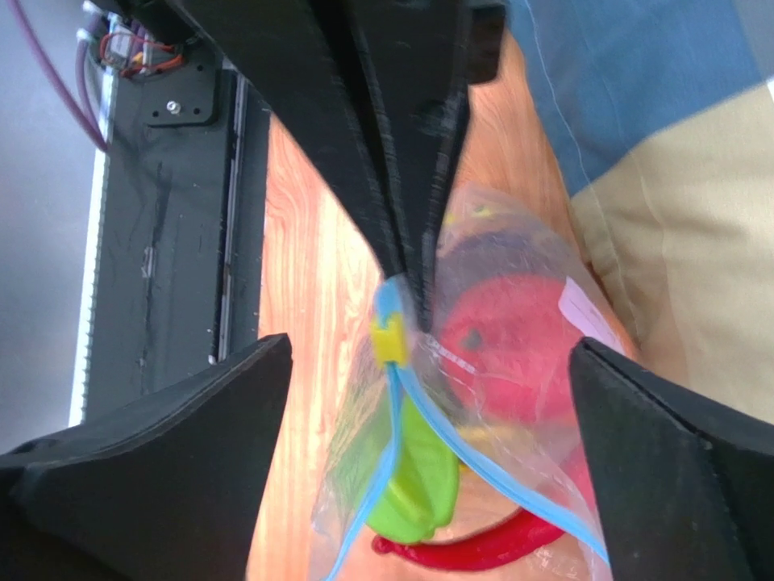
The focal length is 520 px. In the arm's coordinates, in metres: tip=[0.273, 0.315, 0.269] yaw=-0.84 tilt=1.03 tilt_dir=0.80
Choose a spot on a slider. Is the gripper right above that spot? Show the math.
Slider: pixel (389, 338)
Where the gripper would land: (470, 358)
Offset right in the image ≈ -0.013 m
Offset up in the image ≈ 0.004 m
Image right, in the arm's axes = (cos(yaw), sin(yaw)) = (cos(-0.84), sin(-0.84)) = (0.667, -0.745)
Image up, in the arm's axes = (-sin(yaw), cos(yaw)) = (0.745, 0.667)
Move = offset right * image right + offset up * image up = -0.013 * (0.667, -0.745) + 0.004 * (0.745, 0.667) = (-0.006, 0.012) m
New position = tip + move = (0.273, 0.315) + (-0.006, 0.012) = (0.267, 0.327) m
Distance to move = sqrt((-0.006)^2 + 0.012^2) = 0.013 m
Lined up (within 0.02 m)? 0.013 < 0.02, so yes
